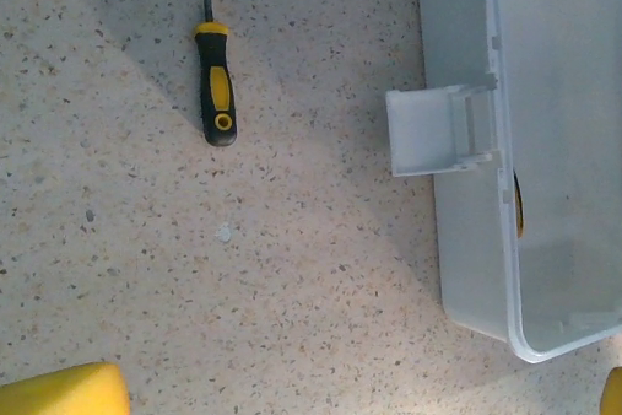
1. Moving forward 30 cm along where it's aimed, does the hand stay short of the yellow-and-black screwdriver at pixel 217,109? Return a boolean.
False
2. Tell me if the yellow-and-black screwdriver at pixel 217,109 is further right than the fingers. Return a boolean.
False
